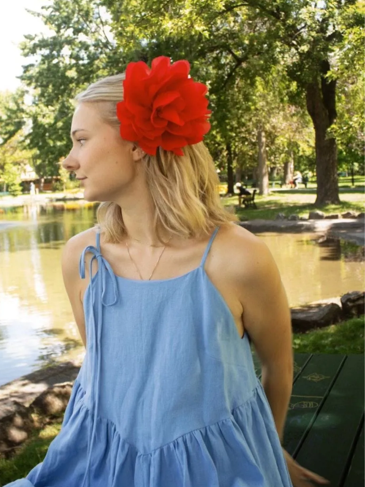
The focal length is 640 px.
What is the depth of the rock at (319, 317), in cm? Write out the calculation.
Endpoints: (291, 322), (342, 311)
Physical size ~ 34.5 cm
Size in pixels = sqrt((342 - 291)**2 + (322 - 311)**2) = 52 px
Distance from the camera = focal length * physical size / size in pixels = 640 * 34.5 / 52 = 424.6 cm
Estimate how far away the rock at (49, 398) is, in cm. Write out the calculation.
Endpoints: (33, 410), (73, 383)
Physical size ~ 23.2 cm
Size in pixels = sqrt((73 - 33)**2 + (410 - 383)**2) = 48 px
Distance from the camera = focal length * physical size / size in pixels = 640 * 23.2 / 48 = 309.3 cm
